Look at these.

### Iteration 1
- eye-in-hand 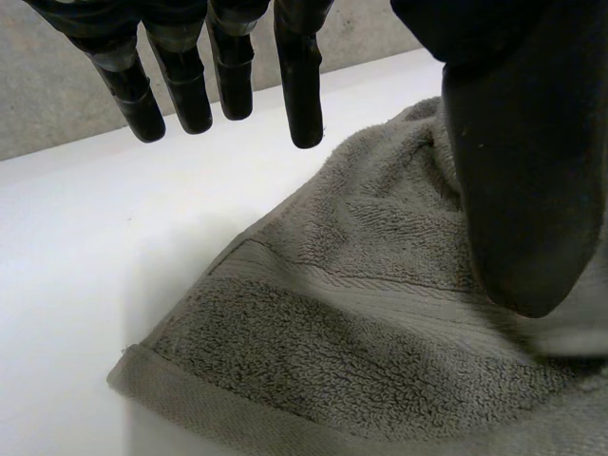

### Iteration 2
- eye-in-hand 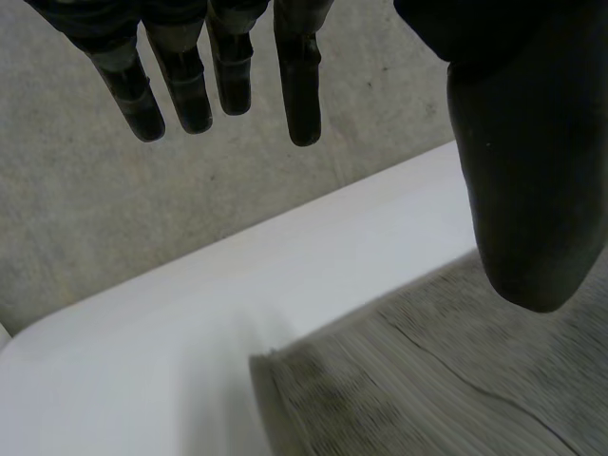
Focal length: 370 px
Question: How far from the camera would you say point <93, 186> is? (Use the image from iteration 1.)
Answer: The estimated depth of point <93, 186> from the camera is 0.403 m.

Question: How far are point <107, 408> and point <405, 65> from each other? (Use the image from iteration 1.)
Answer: Point <107, 408> and point <405, 65> sit about 0.684 m from each other.

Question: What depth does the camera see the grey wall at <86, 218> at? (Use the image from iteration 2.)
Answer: The camera sees the grey wall at <86, 218> at a depth of 0.541 m.

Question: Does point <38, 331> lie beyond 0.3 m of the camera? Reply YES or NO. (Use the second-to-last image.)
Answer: NO

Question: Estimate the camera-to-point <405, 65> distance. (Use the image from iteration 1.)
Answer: Point <405, 65> is at a depth of 0.672 m.

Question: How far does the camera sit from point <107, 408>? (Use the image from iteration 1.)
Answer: The range from the camera to point <107, 408> is 0.188 m.

